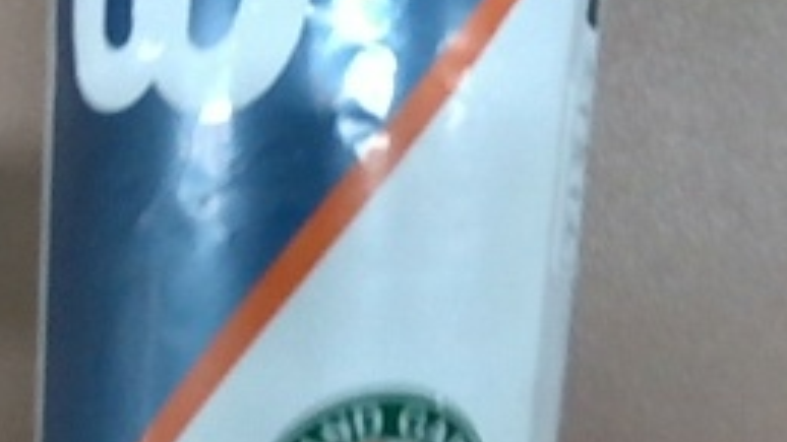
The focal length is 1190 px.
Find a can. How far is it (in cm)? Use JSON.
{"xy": [315, 428], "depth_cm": 13.2}
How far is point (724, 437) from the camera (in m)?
0.203
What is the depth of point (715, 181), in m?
0.195
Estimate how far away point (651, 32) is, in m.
0.191
